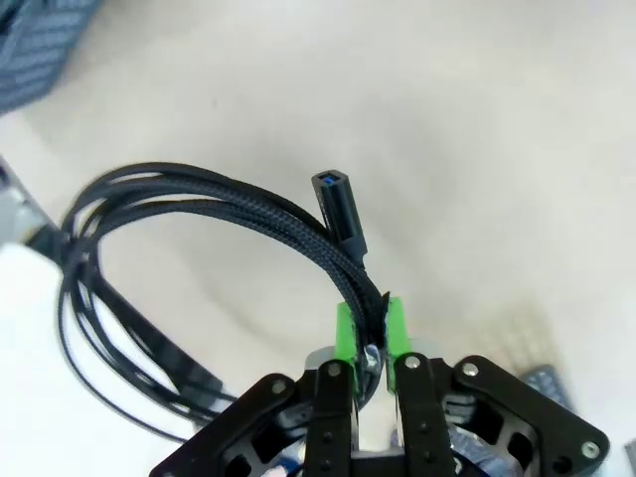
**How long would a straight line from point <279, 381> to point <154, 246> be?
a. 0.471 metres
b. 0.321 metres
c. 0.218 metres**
c

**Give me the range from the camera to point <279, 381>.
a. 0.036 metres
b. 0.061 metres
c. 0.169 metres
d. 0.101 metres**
d

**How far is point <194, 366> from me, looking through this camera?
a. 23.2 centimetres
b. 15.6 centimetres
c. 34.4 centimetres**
c

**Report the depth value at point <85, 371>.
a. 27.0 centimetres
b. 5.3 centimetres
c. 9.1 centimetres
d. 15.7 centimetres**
a

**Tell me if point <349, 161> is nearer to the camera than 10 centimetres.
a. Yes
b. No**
b

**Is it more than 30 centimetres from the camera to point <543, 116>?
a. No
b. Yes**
a

